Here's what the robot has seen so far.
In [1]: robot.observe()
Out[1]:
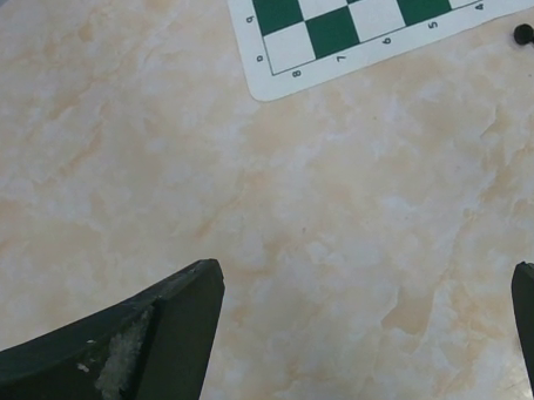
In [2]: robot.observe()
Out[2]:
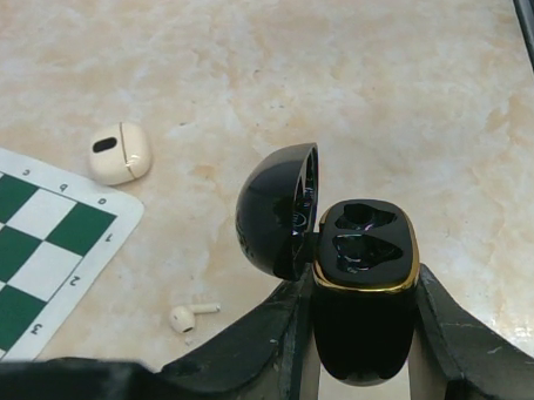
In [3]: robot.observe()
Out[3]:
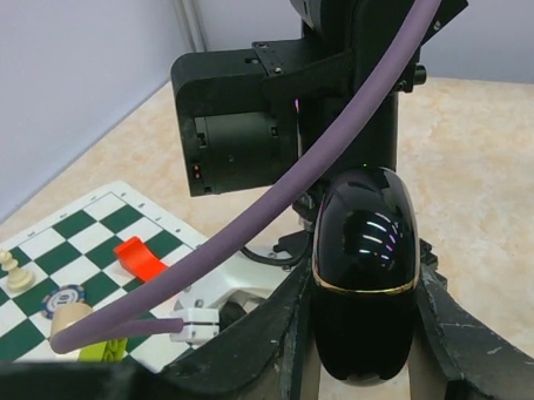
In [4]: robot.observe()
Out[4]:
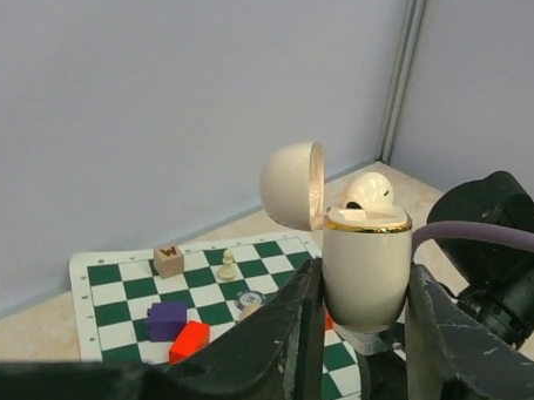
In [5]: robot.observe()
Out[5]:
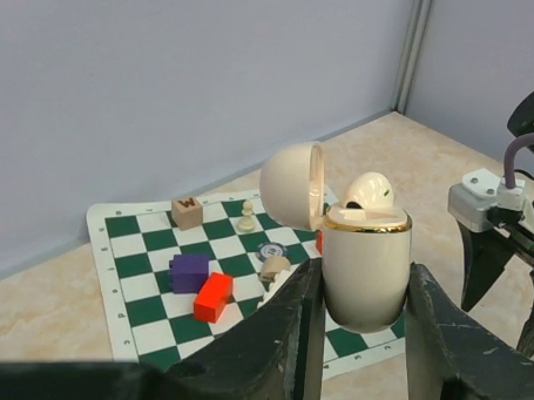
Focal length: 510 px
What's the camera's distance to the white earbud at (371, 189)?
Looking through the camera, the white earbud at (371, 189) is about 122 mm away.

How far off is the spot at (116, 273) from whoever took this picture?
The spot at (116, 273) sits 613 mm from the camera.

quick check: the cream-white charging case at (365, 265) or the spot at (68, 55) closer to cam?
Between the cream-white charging case at (365, 265) and the spot at (68, 55), the lens is nearest to the cream-white charging case at (365, 265).

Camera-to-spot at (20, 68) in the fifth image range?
Looking through the camera, the spot at (20, 68) in the fifth image is about 546 mm away.

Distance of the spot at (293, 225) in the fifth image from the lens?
The estimated depth of the spot at (293, 225) in the fifth image from the camera is 124 mm.

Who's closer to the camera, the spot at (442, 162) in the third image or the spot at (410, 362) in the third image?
In the comparison between the spot at (442, 162) in the third image and the spot at (410, 362) in the third image, the closer to the camera is the spot at (410, 362) in the third image.

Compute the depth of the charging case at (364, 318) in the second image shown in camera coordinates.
The z-distance from the camera to the charging case at (364, 318) in the second image shown is 96 mm.

